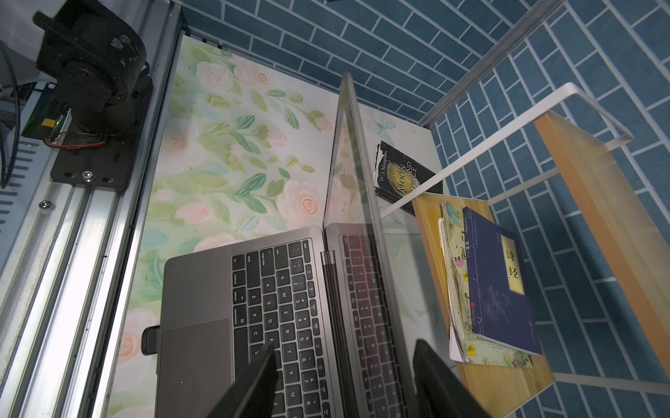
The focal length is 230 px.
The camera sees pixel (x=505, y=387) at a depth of 0.317 m.
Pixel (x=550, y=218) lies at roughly 0.527 m from the camera.
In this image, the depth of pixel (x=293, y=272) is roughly 0.285 m.
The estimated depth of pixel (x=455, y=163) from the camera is 0.304 m.
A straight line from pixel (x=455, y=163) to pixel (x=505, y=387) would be 0.289 m long.
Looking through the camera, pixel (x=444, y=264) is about 0.348 m away.
